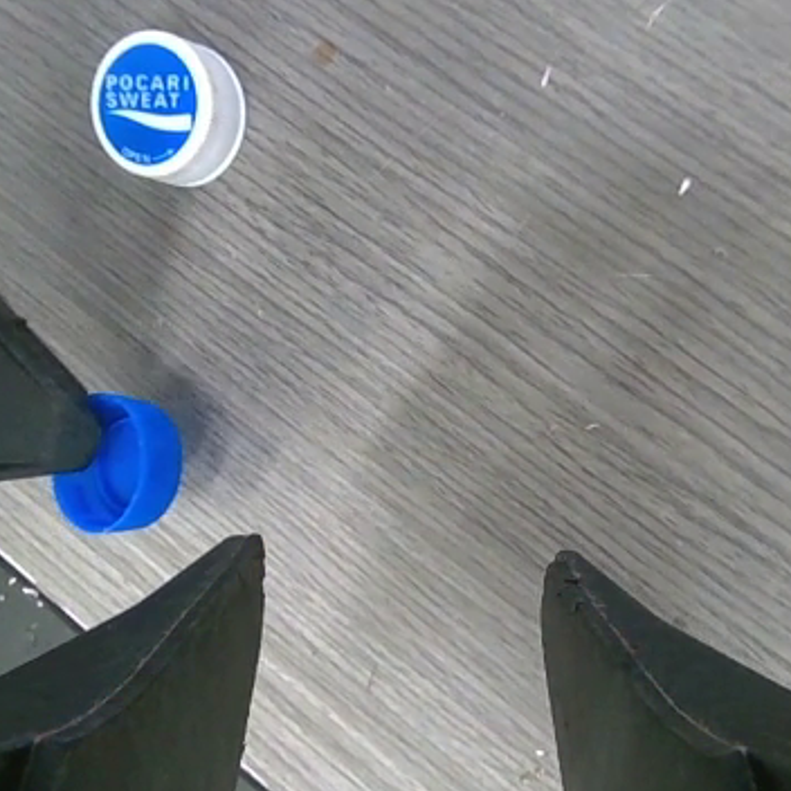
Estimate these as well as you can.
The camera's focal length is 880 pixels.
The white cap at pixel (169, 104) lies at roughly eighteen centimetres from the camera.
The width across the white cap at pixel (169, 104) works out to three centimetres.
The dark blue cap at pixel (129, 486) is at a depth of nineteen centimetres.
